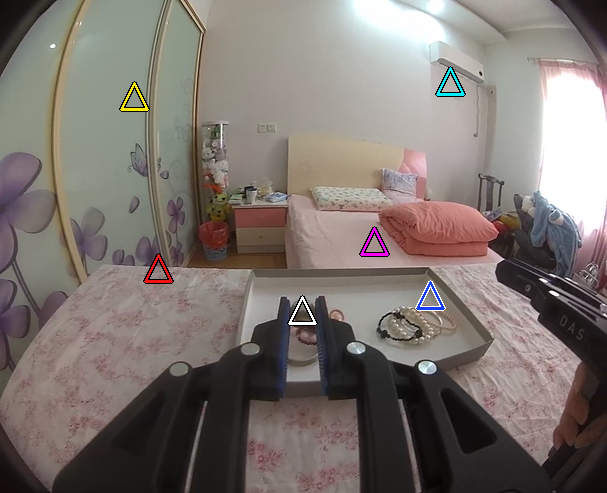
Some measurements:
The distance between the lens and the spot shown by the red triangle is 41 centimetres.
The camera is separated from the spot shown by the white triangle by 12 centimetres.
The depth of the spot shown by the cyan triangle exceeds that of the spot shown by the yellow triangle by 101 centimetres.
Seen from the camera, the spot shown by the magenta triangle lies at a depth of 135 centimetres.
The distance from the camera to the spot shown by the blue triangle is 37 centimetres.
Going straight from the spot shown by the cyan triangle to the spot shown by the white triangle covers 318 centimetres.
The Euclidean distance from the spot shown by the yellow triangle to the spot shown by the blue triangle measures 154 centimetres.
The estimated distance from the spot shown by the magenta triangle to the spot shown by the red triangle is 119 centimetres.
